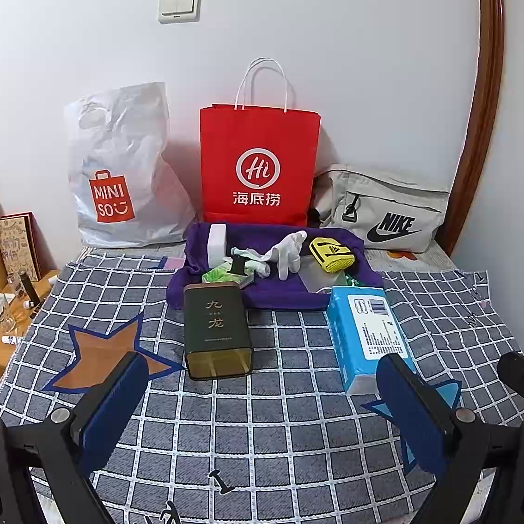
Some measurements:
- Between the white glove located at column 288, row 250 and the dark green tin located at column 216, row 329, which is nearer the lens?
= dark green tin
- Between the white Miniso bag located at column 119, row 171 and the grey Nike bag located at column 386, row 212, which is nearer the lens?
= white Miniso bag
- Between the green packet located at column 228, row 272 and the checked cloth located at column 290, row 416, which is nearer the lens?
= checked cloth
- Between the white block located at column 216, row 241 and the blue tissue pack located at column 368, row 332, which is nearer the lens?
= blue tissue pack
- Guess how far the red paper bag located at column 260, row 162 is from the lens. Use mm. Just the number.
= 523
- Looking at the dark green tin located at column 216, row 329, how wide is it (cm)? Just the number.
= 8
